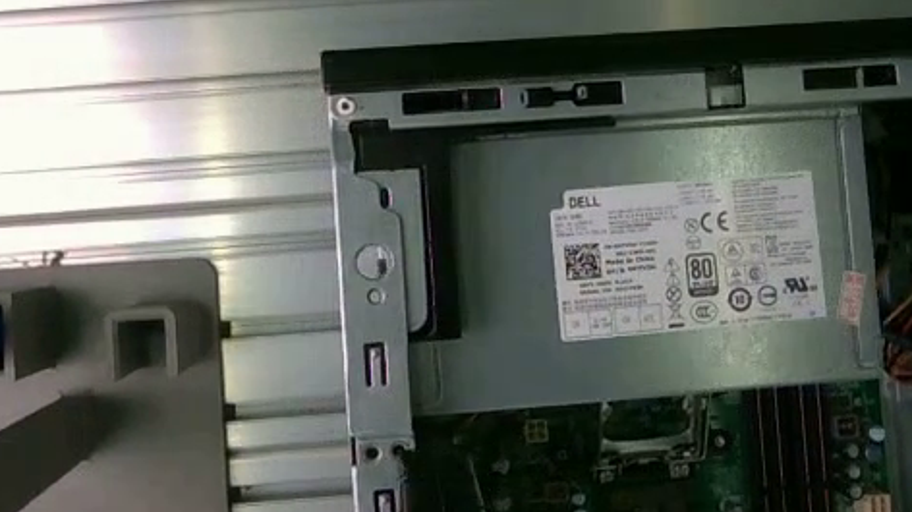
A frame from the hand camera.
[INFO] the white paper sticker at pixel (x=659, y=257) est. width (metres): 0.041
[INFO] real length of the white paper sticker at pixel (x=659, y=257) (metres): 0.077
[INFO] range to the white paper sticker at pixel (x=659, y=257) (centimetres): 21.8
